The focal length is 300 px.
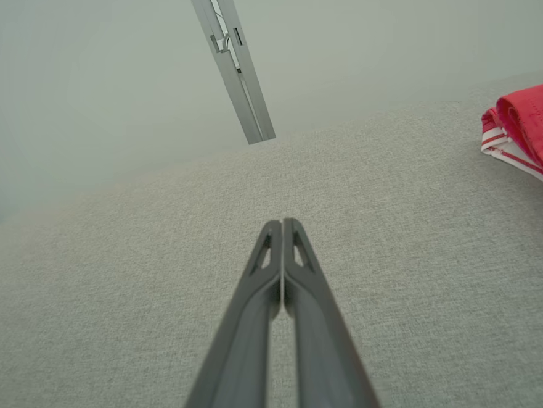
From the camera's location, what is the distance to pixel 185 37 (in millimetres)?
651

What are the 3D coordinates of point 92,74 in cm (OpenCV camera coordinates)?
(-42.4, -30.7, 70.9)

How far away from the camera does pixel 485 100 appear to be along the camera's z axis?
0.368 meters

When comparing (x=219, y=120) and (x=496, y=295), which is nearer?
(x=496, y=295)

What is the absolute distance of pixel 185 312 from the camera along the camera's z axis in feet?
0.775

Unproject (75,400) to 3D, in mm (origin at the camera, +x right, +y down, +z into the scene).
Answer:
(-140, 140, 210)

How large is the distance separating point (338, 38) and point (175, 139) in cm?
46.0

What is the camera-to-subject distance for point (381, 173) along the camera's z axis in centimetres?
29.6

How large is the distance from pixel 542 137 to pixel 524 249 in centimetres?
8.2

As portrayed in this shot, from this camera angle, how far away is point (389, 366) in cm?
16.9

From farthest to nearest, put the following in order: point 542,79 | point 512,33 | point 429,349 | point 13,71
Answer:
point 13,71 → point 512,33 → point 542,79 → point 429,349

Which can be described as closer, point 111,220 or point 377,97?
point 111,220

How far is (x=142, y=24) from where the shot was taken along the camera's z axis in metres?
0.641

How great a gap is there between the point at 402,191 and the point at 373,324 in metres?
0.129

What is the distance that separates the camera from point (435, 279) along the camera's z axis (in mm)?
198

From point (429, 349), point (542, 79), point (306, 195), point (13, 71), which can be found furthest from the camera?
point (13, 71)

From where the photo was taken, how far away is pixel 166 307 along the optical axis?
0.246 meters

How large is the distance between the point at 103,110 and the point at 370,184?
735 millimetres

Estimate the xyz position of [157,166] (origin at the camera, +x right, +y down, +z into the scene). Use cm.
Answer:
(-32.0, -10.5, 85.0)

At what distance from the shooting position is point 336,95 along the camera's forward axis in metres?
0.704

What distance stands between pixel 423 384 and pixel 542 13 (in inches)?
30.88

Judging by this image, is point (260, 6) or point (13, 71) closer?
point (260, 6)

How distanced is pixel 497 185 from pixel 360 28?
51.3 cm
